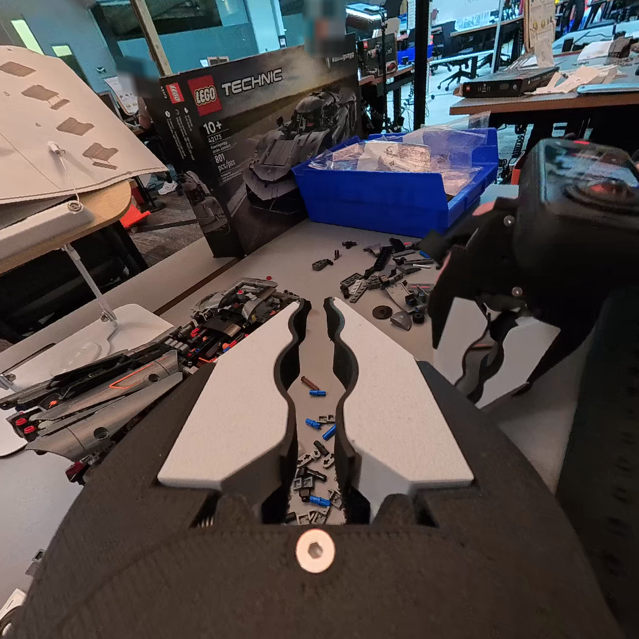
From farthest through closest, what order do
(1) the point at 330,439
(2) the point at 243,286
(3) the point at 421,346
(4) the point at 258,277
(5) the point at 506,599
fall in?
(4) the point at 258,277 > (2) the point at 243,286 > (3) the point at 421,346 > (1) the point at 330,439 > (5) the point at 506,599

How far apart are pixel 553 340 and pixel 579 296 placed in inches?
1.13

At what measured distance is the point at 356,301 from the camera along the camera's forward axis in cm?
40.9

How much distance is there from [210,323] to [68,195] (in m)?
0.202

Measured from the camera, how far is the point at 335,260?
0.504 meters

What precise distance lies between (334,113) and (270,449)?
0.700 m

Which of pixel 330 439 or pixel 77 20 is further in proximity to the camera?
pixel 77 20

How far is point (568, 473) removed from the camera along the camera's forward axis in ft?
0.675

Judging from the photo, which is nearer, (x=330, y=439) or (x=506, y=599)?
(x=506, y=599)

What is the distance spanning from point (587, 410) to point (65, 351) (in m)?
0.597

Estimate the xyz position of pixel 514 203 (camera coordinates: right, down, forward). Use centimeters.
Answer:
(11.0, -6.5, 18.1)

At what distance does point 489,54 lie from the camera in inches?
187.83

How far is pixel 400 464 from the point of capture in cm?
6.5

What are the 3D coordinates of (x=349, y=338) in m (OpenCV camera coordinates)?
(0.010, 0.007, 0.105)

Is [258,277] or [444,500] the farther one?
[258,277]

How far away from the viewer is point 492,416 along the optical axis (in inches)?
10.11

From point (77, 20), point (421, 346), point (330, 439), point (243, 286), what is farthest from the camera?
point (77, 20)

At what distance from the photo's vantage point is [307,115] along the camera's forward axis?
1.890 feet

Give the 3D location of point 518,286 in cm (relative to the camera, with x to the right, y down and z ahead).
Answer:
(12.1, -1.9, 19.2)

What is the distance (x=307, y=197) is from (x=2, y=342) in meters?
2.478

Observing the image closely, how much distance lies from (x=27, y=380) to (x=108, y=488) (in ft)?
1.576

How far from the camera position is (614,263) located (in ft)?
0.353

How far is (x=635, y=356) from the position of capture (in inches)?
9.99
